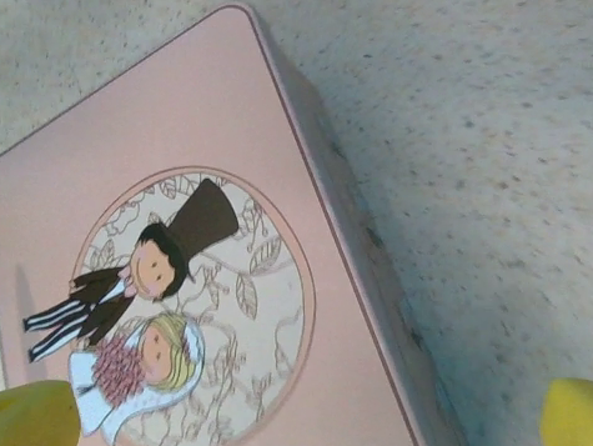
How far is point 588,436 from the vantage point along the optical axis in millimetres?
79

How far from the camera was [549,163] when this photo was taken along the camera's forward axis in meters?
0.230

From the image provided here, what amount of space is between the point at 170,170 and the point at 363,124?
115mm

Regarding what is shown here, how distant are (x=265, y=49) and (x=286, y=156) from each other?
0.049 m

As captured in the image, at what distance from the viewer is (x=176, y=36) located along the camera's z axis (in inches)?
8.76

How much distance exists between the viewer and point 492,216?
0.236m

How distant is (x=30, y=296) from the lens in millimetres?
230

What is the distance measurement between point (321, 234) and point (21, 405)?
114 millimetres

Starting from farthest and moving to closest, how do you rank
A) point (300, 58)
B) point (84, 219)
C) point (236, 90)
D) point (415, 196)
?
point (300, 58), point (415, 196), point (84, 219), point (236, 90)

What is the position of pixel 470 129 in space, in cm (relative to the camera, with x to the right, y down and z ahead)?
(8.8, -4.8, 24.7)

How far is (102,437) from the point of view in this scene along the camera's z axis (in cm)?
20.0

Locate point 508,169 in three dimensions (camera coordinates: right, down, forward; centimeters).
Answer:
(10.3, -2.6, 23.7)

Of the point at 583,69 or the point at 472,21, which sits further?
the point at 472,21

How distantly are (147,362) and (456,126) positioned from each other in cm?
18.5

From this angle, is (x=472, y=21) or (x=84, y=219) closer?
(x=84, y=219)

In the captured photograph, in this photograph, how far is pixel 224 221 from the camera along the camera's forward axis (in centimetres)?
19.4

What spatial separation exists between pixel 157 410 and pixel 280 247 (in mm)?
81

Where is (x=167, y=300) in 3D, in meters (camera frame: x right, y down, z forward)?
(-0.052, 0.031, 0.198)

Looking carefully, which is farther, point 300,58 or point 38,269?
point 300,58

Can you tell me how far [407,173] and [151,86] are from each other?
134 mm

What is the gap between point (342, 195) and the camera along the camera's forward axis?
0.646 feet

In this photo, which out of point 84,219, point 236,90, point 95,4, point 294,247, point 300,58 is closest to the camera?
point 294,247

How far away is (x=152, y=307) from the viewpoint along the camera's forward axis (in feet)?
0.657
